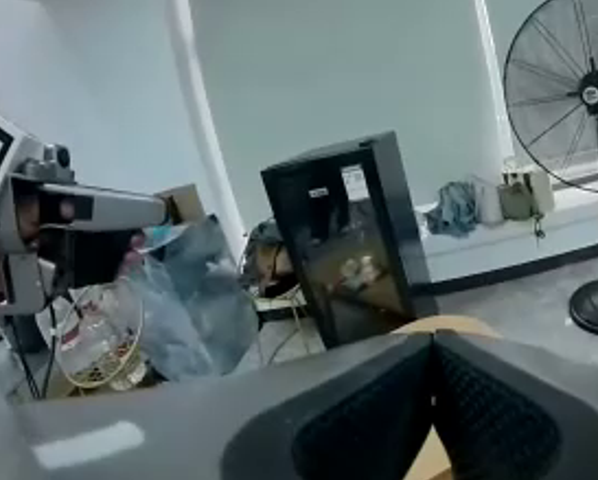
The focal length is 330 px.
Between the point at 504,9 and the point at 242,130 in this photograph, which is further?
the point at 242,130

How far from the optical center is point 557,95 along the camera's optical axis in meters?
0.865

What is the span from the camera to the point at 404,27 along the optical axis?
4.872 feet

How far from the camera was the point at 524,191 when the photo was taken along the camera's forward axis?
142.6cm

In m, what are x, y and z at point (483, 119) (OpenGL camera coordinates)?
(0.981, 0.655, -1.540)

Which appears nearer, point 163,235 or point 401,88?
point 401,88

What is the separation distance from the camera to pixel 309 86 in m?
1.805

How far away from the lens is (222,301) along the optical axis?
6.649 feet

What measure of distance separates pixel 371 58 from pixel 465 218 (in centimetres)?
103.0

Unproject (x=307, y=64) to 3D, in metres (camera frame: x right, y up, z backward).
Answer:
(-0.002, 0.973, -1.757)

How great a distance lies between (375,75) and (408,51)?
0.228 metres

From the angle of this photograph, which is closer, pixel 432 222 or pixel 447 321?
pixel 447 321

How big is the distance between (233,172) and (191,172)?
10.02 inches

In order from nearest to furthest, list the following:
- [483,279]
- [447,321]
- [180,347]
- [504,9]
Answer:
[447,321]
[504,9]
[483,279]
[180,347]

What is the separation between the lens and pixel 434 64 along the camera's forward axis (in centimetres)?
150.9

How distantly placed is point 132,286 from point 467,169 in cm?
193.1

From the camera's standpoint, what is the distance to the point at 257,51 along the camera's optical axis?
1.833 metres

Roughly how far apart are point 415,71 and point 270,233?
1.161 meters

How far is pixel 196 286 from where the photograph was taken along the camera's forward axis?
1864 mm

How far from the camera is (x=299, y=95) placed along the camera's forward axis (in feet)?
6.060

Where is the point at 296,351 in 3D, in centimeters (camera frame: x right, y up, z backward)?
(-3.0, -61.3, -191.0)

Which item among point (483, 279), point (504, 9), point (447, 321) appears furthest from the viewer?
point (483, 279)

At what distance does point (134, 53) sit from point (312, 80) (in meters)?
1.154
